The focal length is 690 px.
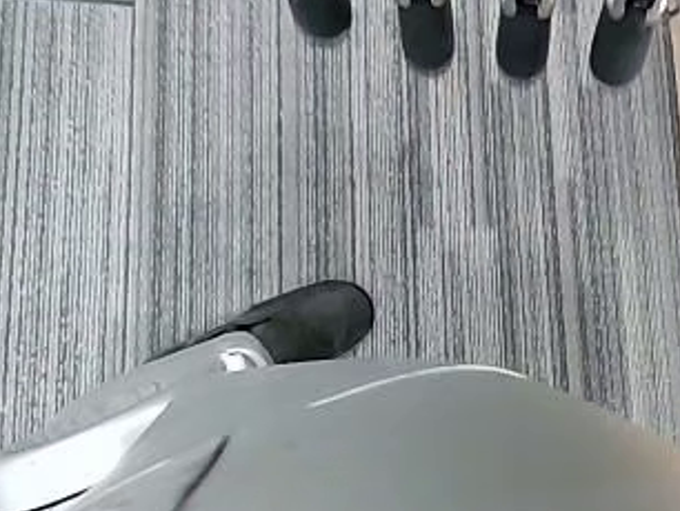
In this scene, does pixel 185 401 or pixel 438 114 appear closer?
pixel 185 401

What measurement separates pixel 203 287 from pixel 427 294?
0.18m

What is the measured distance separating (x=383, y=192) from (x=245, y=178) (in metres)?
0.12

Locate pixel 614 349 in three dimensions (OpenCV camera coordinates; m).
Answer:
(0.251, 0.088, 0.615)

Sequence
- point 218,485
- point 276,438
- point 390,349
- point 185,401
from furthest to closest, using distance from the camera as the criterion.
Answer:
point 390,349
point 185,401
point 276,438
point 218,485

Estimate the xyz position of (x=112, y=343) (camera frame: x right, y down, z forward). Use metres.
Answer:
(-0.170, 0.066, 0.585)

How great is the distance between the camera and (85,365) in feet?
1.91

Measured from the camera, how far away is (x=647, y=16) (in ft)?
0.46

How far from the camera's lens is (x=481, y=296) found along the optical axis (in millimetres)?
611

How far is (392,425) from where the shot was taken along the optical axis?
0.17 metres

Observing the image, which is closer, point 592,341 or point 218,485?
point 218,485

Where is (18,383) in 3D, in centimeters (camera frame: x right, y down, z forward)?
(-23.0, 9.3, 57.6)

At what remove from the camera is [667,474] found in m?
0.13

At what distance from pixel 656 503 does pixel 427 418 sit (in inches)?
2.34

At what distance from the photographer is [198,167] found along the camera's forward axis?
608 millimetres

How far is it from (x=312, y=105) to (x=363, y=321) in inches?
7.63

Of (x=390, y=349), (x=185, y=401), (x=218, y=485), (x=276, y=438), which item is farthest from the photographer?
(x=390, y=349)

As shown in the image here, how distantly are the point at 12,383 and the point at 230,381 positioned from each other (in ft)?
1.16

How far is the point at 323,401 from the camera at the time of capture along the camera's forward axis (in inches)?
8.12

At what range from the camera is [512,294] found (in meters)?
0.61

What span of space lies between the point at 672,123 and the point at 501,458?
0.61m

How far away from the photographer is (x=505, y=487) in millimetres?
128

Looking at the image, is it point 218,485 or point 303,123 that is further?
point 303,123
